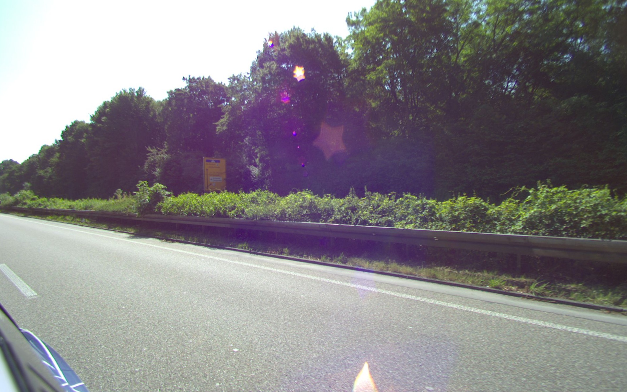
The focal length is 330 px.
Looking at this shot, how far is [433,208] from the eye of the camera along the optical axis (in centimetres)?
700

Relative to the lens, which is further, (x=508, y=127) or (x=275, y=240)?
(x=508, y=127)

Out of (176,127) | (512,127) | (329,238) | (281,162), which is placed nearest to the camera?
(329,238)

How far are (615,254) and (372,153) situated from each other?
23.5 m

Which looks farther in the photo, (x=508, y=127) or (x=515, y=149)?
(x=508, y=127)

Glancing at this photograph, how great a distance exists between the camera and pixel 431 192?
23.9 meters

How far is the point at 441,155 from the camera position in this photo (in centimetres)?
2371

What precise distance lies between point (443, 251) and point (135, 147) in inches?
2509

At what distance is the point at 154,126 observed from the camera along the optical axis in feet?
217

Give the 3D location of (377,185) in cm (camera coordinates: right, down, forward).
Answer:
(555, -76, 2625)

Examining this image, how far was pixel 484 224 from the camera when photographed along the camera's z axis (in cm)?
622

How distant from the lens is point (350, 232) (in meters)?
7.42

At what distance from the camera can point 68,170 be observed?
2970 inches

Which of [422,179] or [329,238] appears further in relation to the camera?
[422,179]

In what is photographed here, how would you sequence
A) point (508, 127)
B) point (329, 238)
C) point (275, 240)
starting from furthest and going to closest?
point (508, 127) → point (275, 240) → point (329, 238)

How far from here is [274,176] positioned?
35555 mm

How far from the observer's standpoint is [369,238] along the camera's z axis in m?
6.99

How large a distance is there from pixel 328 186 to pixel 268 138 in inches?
356

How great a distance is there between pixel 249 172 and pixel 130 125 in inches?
1406

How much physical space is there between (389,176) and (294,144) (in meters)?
13.8

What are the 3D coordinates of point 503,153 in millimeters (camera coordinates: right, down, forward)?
(13568, -2810, 22720)

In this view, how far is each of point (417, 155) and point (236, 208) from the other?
721 inches

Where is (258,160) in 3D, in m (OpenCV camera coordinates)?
(-6.83, -4.61, 44.51)
